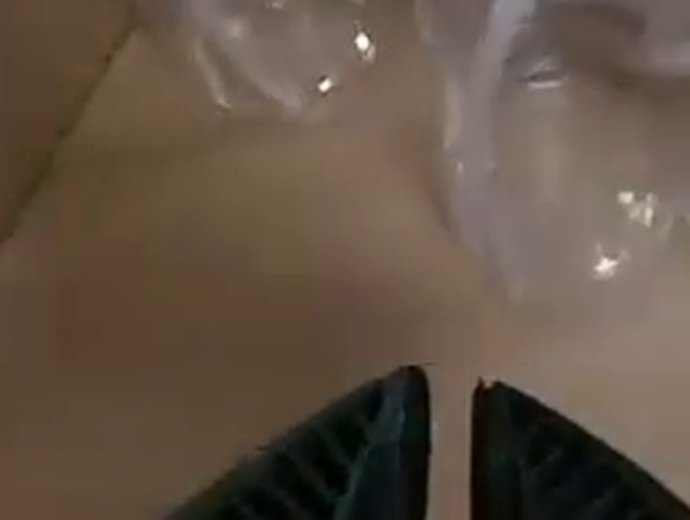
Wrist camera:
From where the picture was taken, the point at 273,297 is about 254 mm away.
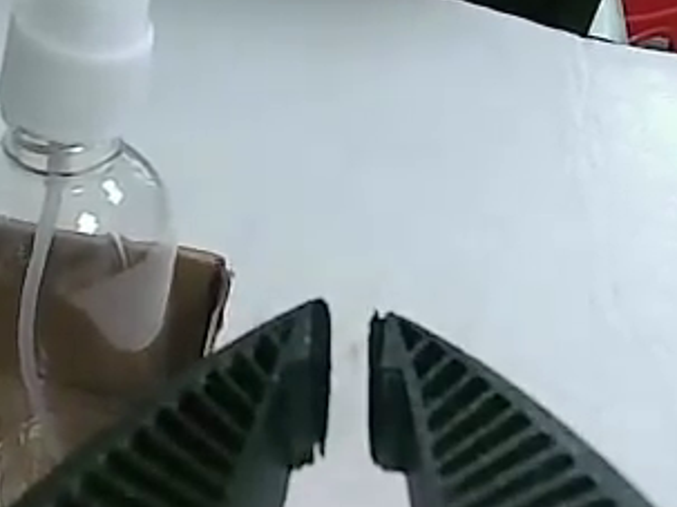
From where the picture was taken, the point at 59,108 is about 170 mm away.
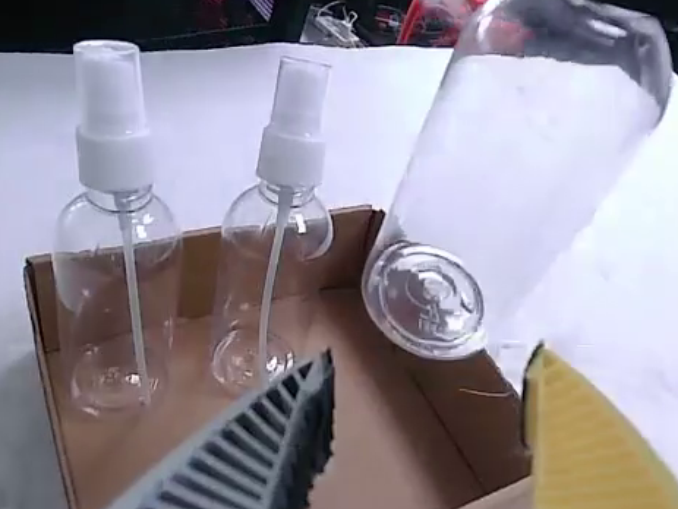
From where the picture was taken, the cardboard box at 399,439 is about 345 mm away.
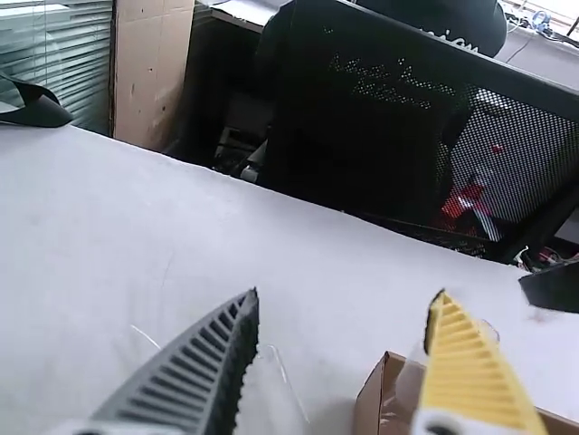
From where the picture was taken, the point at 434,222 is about 710 mm away.
